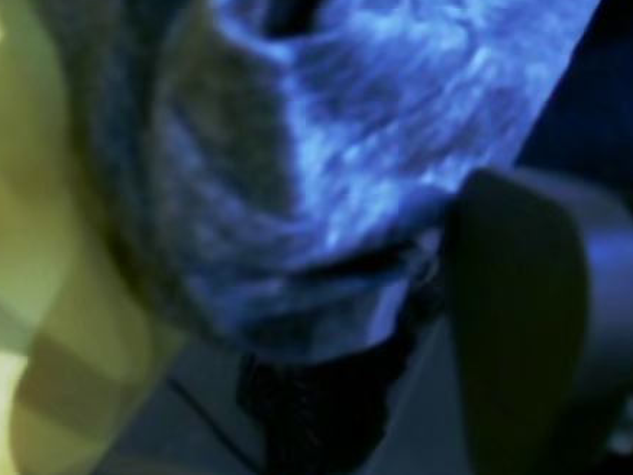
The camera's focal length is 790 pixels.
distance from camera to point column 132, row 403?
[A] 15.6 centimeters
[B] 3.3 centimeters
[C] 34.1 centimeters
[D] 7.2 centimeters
A
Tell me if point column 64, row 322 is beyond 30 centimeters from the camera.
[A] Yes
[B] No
B
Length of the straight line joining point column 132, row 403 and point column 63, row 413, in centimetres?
2.0 centimeters
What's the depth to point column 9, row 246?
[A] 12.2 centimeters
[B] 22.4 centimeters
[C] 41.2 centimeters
A
